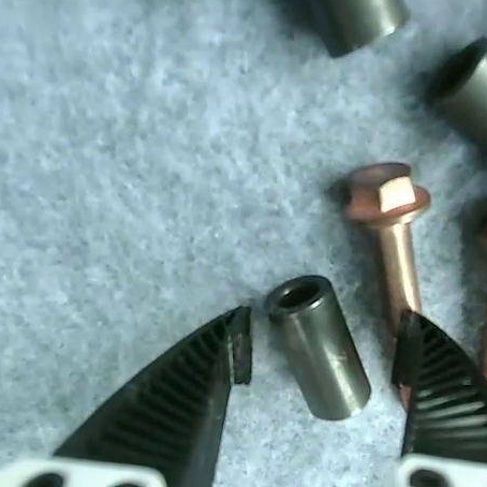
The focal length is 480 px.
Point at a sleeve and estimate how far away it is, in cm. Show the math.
Pixel: (318, 349)
Opposite edges: (290, 280), (350, 415)
Apparent span = √((350 - 290)² + (415 - 280)²) = 148 px
True span ≈ 3.6 cm
Distance = focal length × true span / apparent span = 480 × 3.6 / 148 = 11.7 cm
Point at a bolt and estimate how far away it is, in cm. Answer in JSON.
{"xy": [393, 231], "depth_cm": 11.0}
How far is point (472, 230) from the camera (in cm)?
11.5
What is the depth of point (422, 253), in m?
0.12
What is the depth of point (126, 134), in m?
0.10
